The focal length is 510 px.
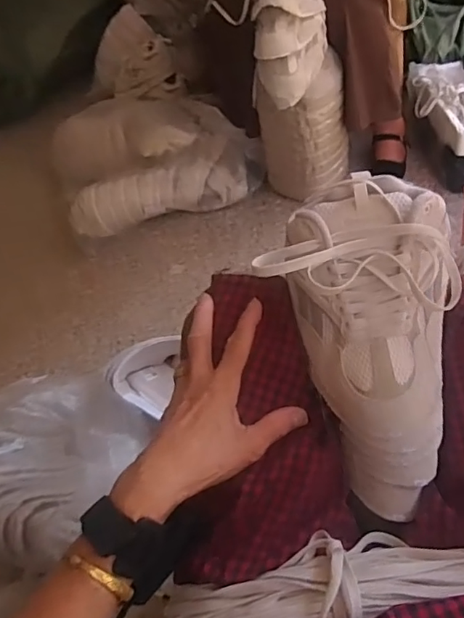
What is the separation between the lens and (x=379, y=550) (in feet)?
1.217

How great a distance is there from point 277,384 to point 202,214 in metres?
0.961

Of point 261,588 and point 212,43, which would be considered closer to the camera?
point 261,588

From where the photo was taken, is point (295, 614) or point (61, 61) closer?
point (295, 614)

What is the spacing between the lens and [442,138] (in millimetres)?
1163

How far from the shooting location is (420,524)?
0.373 meters

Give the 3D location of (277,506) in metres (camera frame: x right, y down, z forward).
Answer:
(0.038, 0.151, 0.385)

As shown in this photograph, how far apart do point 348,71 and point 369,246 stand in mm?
852

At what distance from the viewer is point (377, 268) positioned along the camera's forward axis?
37.7 cm

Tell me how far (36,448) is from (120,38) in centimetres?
126.8

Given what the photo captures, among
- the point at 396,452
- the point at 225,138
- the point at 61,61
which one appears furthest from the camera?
the point at 61,61

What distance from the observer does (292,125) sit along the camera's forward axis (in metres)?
1.103

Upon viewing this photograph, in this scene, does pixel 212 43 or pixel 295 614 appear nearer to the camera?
pixel 295 614

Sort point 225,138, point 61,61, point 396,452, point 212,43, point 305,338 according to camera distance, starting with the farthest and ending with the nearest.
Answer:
point 61,61, point 225,138, point 212,43, point 305,338, point 396,452

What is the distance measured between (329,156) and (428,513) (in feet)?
3.174

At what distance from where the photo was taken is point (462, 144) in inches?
42.87

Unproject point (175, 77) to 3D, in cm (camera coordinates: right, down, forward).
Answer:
(-14.6, -68.4, 160.7)

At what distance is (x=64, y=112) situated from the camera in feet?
6.110

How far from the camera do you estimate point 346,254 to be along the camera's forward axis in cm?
38.9

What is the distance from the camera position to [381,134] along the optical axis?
4.182 feet

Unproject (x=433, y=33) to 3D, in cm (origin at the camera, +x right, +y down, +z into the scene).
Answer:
(55.8, -74.8, 134.6)

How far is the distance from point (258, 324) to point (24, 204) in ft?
4.069

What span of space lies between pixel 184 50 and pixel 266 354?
4.953ft
